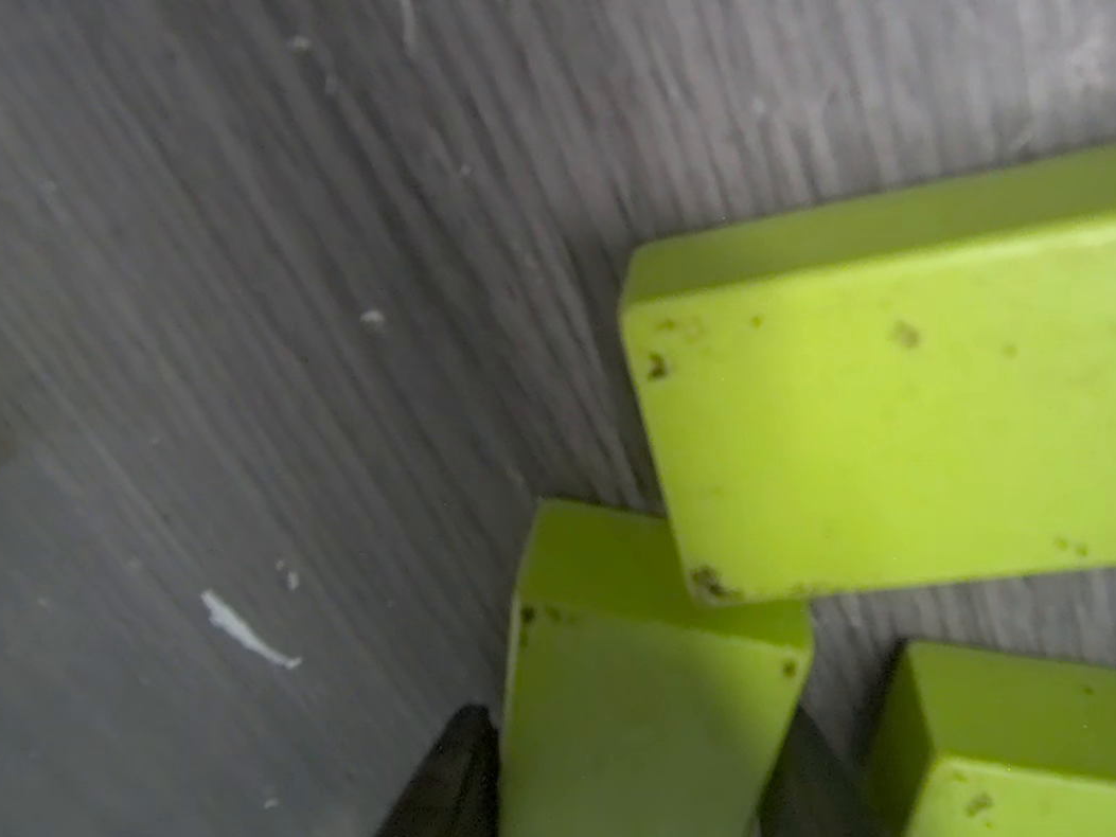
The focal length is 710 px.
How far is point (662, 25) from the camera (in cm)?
6.0
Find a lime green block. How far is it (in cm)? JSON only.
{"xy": [649, 688], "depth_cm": 7.4}
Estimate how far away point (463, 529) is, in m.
0.087
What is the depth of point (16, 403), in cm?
8.7
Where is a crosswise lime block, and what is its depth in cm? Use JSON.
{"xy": [1052, 799], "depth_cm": 7.3}
